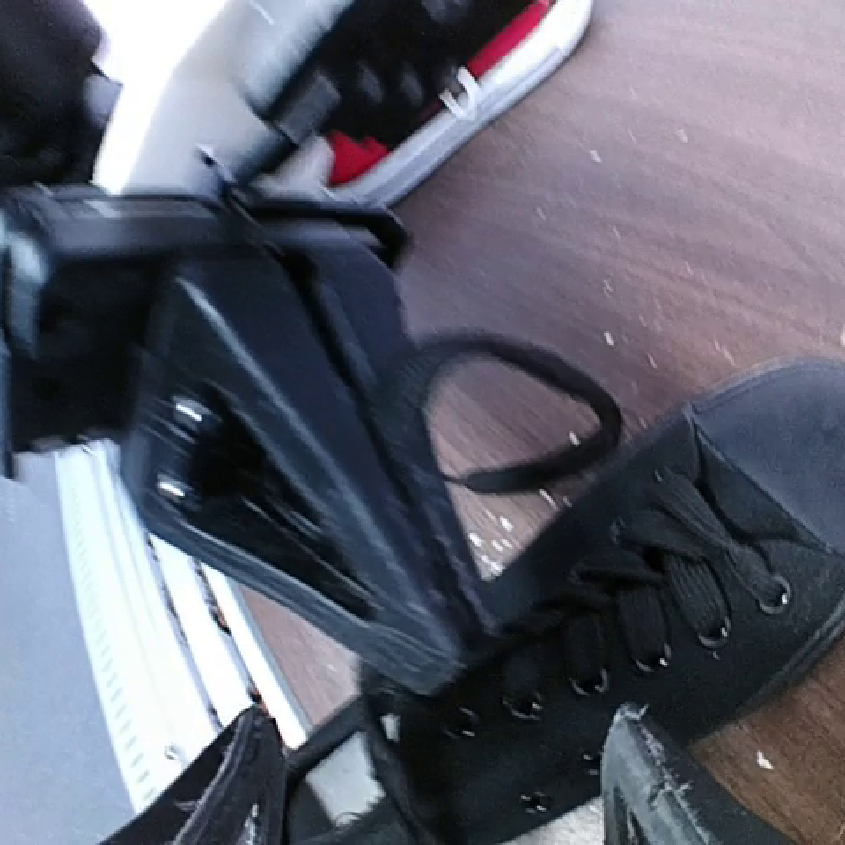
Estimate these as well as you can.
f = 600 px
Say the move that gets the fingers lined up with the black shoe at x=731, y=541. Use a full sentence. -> Getting the TCP in line with the black shoe at x=731, y=541 takes 7.0 cm right and 0.8 cm up.
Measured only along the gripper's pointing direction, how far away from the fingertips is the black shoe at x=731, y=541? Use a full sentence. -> The axial distance from the jaws to the black shoe at x=731, y=541 is 4.4 cm.
